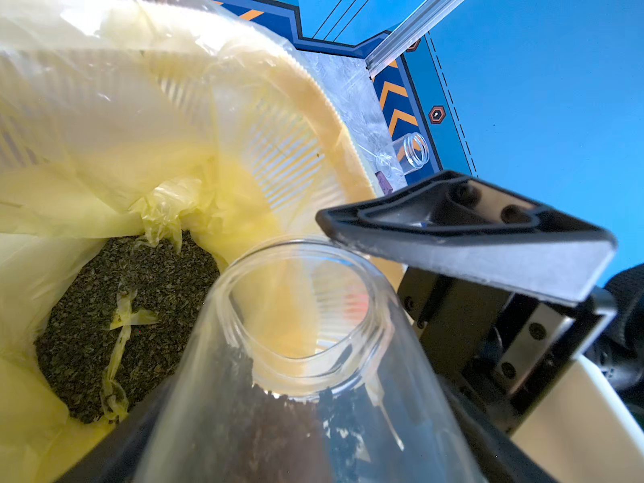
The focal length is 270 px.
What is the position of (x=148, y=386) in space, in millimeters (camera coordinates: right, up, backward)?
(-209, -163, -315)

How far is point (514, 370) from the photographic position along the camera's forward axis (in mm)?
122

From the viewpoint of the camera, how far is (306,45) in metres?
0.613

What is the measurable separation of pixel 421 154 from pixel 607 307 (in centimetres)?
61.5

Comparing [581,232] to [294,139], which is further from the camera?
[294,139]

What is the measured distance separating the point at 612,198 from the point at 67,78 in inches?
33.19

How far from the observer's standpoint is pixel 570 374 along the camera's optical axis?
111 mm

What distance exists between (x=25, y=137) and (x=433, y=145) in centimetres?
83.4

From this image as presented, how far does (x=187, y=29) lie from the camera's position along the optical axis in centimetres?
11.6

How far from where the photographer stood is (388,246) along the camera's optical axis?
84mm

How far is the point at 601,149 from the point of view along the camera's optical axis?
0.570 meters

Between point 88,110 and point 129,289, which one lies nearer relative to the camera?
point 88,110

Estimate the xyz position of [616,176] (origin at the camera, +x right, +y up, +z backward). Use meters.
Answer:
(0.583, 0.121, -0.569)

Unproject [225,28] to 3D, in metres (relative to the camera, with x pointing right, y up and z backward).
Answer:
(-0.047, 0.096, -0.125)

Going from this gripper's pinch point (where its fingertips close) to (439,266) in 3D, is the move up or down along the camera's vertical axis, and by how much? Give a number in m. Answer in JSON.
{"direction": "up", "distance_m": 0.042}

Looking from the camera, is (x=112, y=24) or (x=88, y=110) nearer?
(x=112, y=24)

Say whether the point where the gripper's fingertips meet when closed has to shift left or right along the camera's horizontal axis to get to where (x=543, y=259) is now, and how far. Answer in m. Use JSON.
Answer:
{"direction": "right", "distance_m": 0.073}

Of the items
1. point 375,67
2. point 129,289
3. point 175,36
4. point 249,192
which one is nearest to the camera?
point 175,36

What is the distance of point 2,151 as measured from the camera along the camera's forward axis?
0.368ft

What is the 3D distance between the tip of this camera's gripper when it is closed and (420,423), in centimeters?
3.9

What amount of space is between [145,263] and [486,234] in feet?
1.213

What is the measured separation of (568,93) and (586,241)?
707 mm

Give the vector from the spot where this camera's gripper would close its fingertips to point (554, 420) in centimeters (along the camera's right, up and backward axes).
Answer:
(9.9, -1.9, -2.0)

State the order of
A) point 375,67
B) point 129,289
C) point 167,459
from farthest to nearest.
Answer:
1. point 375,67
2. point 129,289
3. point 167,459

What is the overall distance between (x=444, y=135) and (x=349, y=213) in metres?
0.782

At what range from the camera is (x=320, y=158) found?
7.79 inches

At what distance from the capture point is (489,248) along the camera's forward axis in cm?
8.5
